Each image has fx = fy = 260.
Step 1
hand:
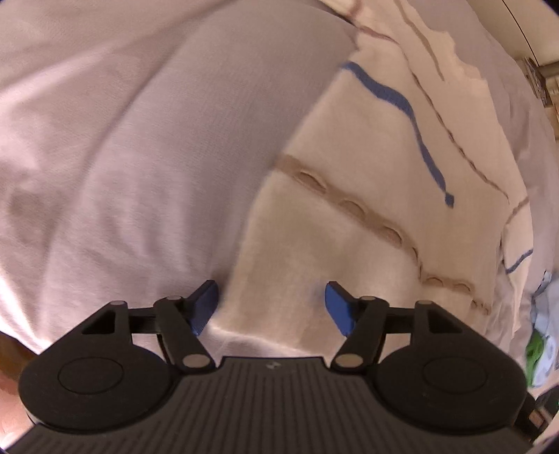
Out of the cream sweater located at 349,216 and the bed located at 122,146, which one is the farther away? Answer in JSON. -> {"estimate": "cream sweater"}
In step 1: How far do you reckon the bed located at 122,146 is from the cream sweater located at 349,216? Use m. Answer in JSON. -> {"estimate_m": 0.146}
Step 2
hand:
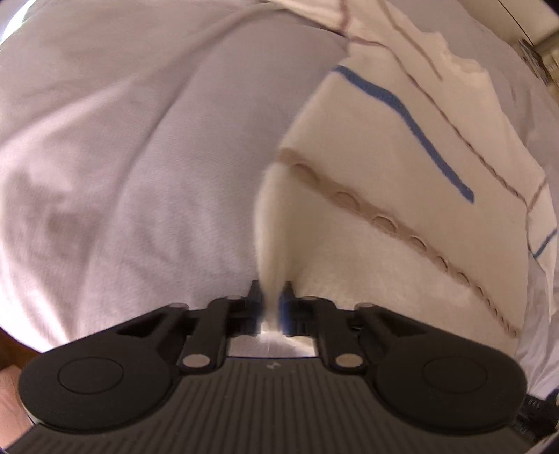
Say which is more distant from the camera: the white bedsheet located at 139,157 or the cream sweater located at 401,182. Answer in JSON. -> {"estimate": "cream sweater"}
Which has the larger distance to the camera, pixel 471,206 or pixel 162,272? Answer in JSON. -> {"estimate": "pixel 471,206"}
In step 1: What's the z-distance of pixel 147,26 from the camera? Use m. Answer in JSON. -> {"estimate_m": 0.121}
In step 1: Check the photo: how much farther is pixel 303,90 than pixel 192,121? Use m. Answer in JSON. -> {"estimate_m": 0.029}
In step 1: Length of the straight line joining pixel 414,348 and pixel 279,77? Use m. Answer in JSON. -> {"estimate_m": 0.174}
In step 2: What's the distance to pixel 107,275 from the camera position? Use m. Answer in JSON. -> {"estimate_m": 0.133}
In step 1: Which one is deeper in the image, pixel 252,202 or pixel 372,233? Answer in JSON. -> {"estimate": "pixel 372,233"}
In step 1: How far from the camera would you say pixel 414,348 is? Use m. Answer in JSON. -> {"estimate_m": 0.060}
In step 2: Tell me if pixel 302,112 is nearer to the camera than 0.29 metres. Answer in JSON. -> {"estimate": true}
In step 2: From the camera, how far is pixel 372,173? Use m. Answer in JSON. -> {"estimate_m": 0.184}
